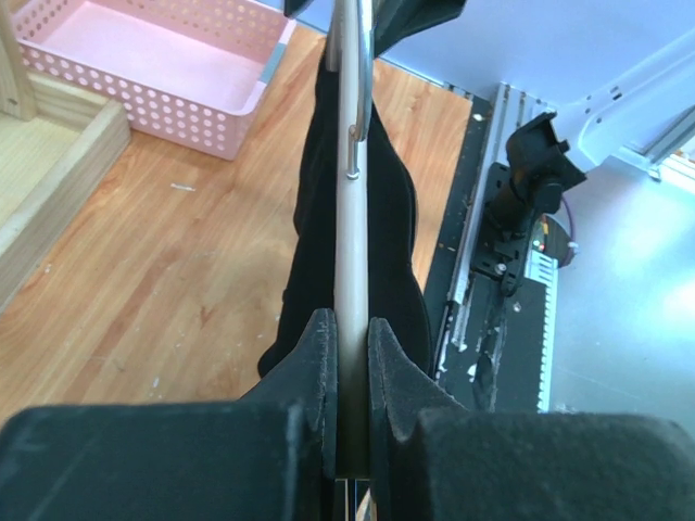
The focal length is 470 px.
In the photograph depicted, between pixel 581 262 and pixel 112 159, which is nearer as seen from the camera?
pixel 112 159

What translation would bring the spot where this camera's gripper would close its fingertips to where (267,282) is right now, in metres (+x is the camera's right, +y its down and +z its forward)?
(-0.086, 0.003, 0.342)

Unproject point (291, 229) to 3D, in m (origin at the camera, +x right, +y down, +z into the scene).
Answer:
(-0.063, -0.035, 0.533)

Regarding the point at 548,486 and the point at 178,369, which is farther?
the point at 178,369

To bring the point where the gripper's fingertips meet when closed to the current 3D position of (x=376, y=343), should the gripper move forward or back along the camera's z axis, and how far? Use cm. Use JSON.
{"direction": "back", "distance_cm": 3.5}

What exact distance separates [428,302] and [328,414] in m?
0.475

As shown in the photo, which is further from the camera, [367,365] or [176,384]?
[176,384]

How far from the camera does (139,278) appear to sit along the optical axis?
1.504 ft

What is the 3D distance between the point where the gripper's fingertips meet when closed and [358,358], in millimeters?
30

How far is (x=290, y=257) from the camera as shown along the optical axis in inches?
20.21

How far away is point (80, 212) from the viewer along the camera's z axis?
0.478m

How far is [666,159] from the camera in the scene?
78.7cm

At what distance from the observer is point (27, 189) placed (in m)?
0.472

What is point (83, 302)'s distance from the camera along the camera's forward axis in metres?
0.432

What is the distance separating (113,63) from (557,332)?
639 mm

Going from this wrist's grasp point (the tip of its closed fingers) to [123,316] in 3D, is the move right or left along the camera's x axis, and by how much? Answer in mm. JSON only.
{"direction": "left", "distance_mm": 210}

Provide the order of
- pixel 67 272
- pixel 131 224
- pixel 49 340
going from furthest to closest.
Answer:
pixel 131 224
pixel 67 272
pixel 49 340

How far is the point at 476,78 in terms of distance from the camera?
2.699 ft

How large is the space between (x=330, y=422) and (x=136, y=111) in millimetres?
537

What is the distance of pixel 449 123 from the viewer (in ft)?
2.333

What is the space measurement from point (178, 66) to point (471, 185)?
42.9 centimetres

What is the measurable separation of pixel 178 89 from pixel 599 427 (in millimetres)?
651

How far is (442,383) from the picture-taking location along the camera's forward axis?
0.479 meters

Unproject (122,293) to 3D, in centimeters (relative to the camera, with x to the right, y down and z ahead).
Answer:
(-21.2, 3.1, 44.6)

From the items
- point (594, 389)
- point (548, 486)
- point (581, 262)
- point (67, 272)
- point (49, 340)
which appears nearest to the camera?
point (548, 486)

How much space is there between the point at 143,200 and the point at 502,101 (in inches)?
23.03

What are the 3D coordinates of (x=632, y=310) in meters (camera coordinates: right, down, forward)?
(0.376, 0.067, 0.601)
